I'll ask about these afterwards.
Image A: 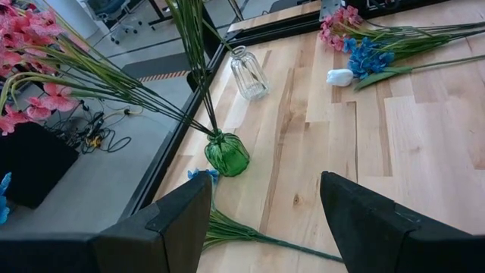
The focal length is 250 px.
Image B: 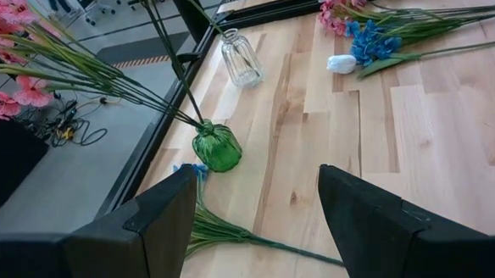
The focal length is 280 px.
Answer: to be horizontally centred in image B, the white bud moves left.
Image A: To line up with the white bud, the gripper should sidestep right.
